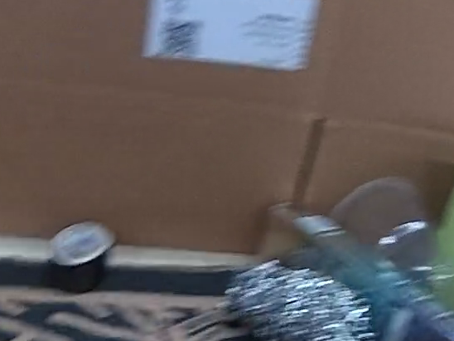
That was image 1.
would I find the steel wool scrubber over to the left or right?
Right.
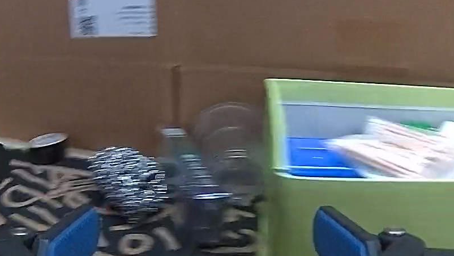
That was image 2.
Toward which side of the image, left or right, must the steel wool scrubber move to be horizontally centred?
Right.
